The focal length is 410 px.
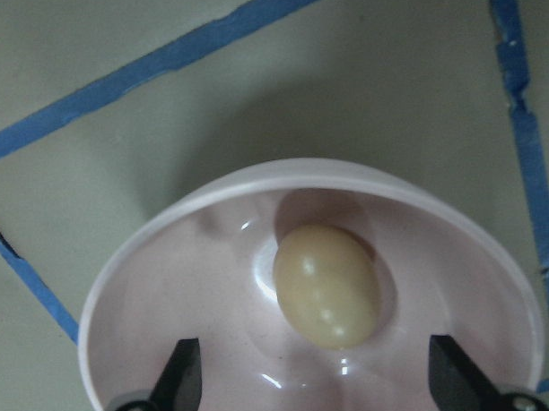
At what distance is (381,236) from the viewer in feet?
0.602

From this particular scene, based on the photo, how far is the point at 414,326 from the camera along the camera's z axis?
18.8cm

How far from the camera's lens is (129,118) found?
177mm

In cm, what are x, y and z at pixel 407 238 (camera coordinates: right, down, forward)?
(5.7, 1.4, 17.8)

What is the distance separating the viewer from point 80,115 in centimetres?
17.7

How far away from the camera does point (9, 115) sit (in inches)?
6.98

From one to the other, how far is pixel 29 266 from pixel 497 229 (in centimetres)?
22.7

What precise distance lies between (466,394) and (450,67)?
0.395 ft

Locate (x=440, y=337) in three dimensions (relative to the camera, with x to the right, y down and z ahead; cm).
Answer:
(5.7, 4.6, 14.3)

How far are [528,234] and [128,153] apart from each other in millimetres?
187

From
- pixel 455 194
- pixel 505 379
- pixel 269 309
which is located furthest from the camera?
pixel 269 309

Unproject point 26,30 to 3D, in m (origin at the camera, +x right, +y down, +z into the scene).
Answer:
(-0.098, -0.069, 0.164)

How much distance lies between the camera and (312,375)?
208mm

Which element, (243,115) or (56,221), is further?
(56,221)

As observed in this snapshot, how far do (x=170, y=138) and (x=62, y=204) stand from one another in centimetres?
6.2

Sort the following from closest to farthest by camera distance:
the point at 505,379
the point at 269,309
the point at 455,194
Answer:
the point at 505,379, the point at 455,194, the point at 269,309

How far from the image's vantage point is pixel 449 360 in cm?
12.8

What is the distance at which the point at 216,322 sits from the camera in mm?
200

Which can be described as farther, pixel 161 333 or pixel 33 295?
pixel 33 295

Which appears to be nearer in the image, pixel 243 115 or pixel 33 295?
pixel 243 115

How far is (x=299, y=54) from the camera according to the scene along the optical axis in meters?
0.164

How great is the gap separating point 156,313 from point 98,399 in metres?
0.038

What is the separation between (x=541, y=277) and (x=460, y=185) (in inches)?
2.67
